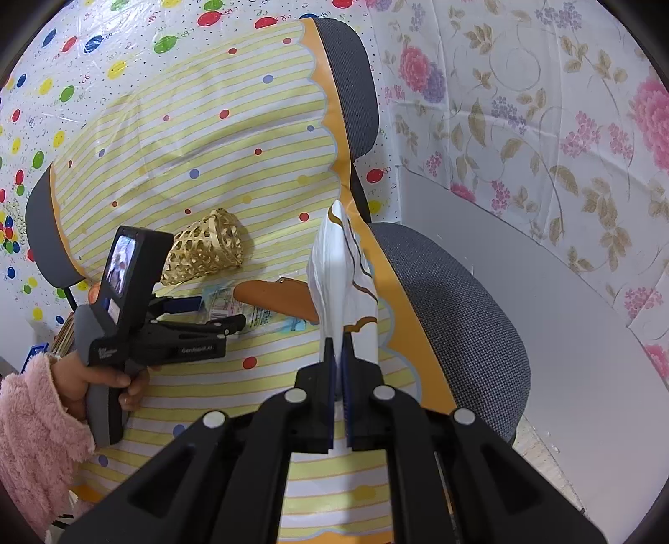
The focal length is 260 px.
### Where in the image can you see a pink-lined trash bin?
I can't spot any pink-lined trash bin.

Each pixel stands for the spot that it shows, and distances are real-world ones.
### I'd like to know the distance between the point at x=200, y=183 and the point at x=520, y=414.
I get 17.8 in.

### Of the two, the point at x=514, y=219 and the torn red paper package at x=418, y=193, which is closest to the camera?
There isn't a torn red paper package in this view.

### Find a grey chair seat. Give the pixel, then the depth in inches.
x=451, y=317, 8.0 in

